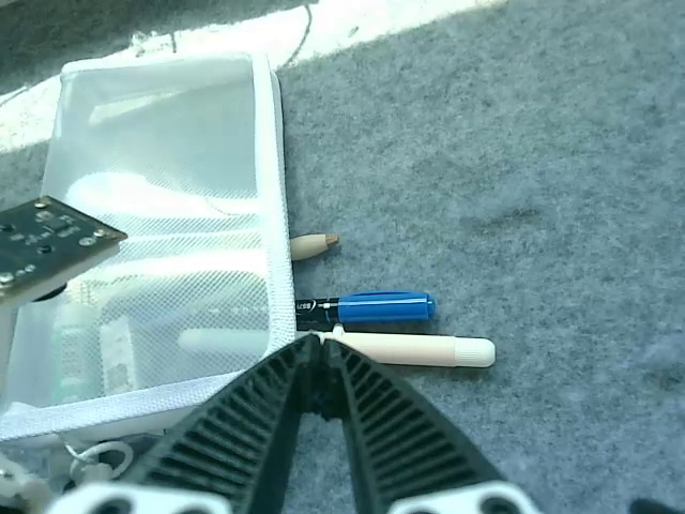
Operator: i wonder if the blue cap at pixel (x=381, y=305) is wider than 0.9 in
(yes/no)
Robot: no
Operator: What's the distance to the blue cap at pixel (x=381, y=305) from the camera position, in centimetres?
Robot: 20.2 cm
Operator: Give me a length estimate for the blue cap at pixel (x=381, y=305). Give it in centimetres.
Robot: 4.0 cm
